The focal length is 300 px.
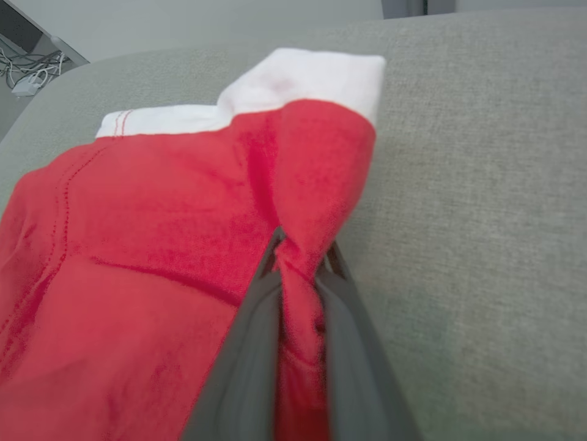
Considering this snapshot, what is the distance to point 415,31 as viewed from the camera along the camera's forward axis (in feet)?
0.680

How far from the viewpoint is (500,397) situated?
0.104m

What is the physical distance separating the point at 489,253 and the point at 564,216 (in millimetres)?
35

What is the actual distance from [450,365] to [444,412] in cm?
1.7

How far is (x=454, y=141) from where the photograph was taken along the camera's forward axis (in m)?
0.153

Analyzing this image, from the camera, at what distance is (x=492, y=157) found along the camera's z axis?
0.141 metres

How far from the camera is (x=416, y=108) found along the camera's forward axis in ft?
0.559

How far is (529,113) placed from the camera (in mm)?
145

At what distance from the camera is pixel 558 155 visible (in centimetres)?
13.0

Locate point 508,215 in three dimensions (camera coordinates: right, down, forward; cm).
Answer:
(9.5, -0.2, 12.7)

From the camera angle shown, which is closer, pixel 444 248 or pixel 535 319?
pixel 535 319

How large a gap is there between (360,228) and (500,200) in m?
0.064

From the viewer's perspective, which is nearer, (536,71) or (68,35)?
(536,71)

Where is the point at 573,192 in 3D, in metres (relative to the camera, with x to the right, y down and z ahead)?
(0.120, -0.012, 0.121)

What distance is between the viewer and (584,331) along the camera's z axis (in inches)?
4.00

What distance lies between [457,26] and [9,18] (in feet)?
7.072

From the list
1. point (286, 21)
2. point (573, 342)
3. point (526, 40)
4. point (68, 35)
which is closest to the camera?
point (573, 342)

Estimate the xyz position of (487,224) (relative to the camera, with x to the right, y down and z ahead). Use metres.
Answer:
(0.086, 0.002, 0.129)

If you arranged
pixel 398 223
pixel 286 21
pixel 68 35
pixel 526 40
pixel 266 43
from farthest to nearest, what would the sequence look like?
pixel 68 35
pixel 286 21
pixel 266 43
pixel 526 40
pixel 398 223

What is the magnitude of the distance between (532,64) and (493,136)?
0.057m

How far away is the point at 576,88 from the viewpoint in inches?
5.59

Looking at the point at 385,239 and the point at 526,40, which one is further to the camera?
the point at 526,40

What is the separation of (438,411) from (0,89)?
8.155 feet
